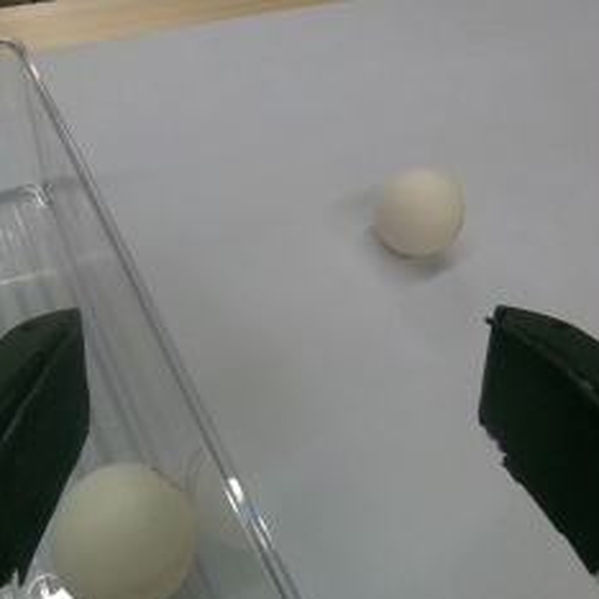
I'm about to grab the white ball seen at (421, 203). How wide is it (cm)?

3.8 cm

Depth estimate for the white ball seen at (421, 203), please. [cm]

24.0 cm

